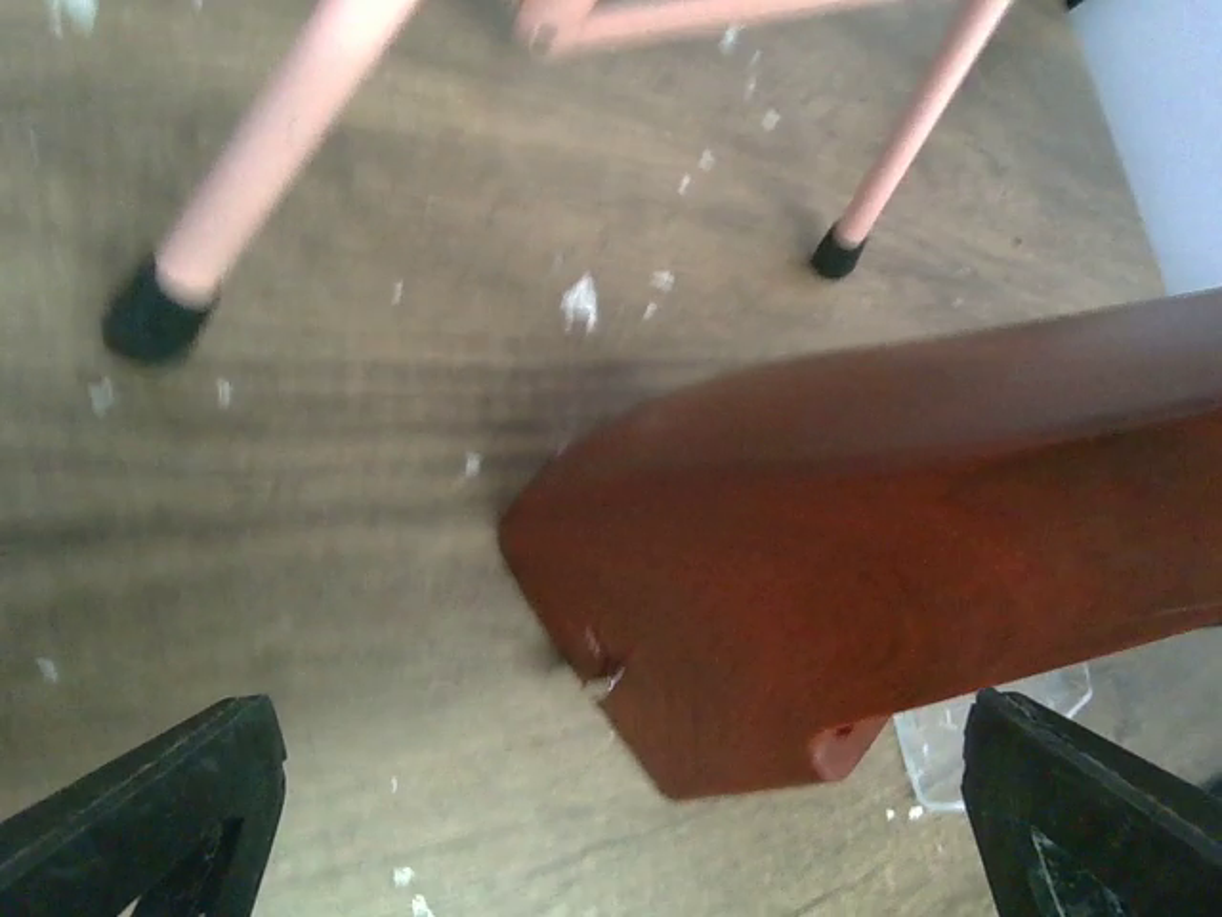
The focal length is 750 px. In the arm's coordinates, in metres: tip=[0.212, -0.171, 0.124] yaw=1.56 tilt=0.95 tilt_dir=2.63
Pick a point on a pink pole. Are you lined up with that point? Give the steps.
Pink pole: pixel (346, 37)
Going straight down, the gripper lands at: (361, 743)
Error right in the image ≈ -0.043 m
Error up in the image ≈ 0.119 m
Image right, in the arm's axes = (cos(yaw), sin(yaw)) = (cos(1.56), sin(1.56)) = (0.011, 1.000)
Image up, in the arm's axes = (-sin(yaw), cos(yaw)) = (-1.000, 0.011)
Move = error right · image right + error up · image up = -0.043 · (0.011, 1.000) + 0.119 · (-1.000, 0.011) = (-0.119, -0.042) m
New position = tip + move = (0.212, -0.171) + (-0.119, -0.042) = (0.093, -0.213) m
Distance to move = √((-0.119)² + (-0.042)²) = 0.126 m
Lined up (within 0.02 m)? 0.126 ≥ 0.02, so no
